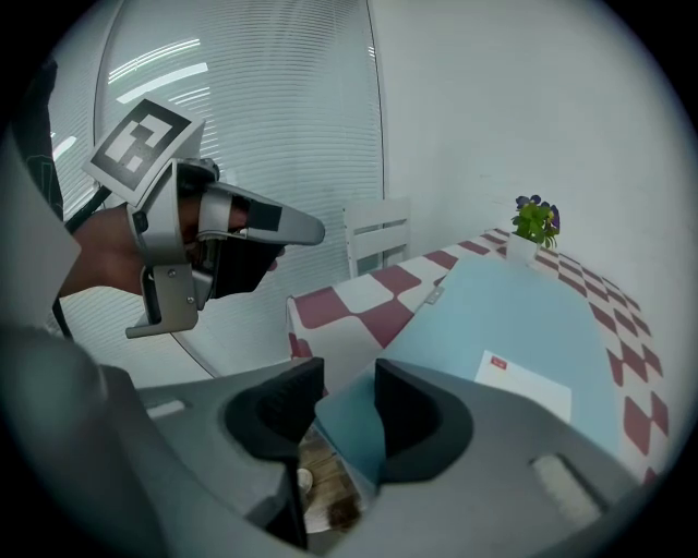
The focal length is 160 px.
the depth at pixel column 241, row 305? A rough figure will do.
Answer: 24 in
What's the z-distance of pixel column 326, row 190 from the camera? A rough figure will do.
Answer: 23 in
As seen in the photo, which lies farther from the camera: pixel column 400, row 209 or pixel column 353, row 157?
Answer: pixel column 400, row 209
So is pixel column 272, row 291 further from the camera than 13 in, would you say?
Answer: yes
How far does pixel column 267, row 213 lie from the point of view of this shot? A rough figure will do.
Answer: 4 in
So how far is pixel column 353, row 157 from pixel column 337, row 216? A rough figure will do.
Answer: 10 in
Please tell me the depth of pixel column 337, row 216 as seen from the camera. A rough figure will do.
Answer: 25 in
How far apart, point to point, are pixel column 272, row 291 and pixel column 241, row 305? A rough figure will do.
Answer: 6 in
